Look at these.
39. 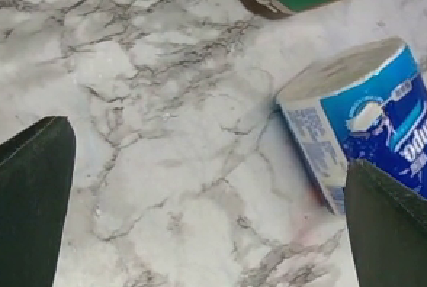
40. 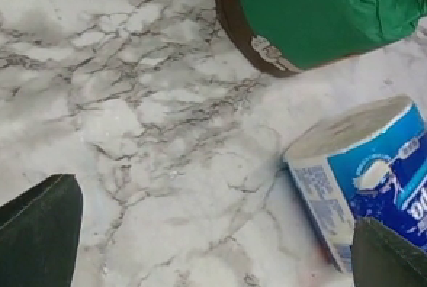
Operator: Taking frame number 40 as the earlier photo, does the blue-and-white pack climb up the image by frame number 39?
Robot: yes
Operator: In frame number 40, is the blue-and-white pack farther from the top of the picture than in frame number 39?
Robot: yes
